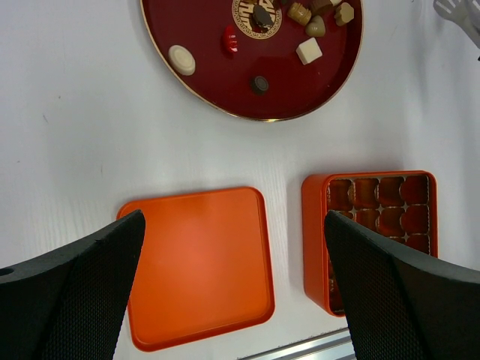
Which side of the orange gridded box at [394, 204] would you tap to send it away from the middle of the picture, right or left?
Left
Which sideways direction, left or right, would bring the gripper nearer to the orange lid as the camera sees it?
Left
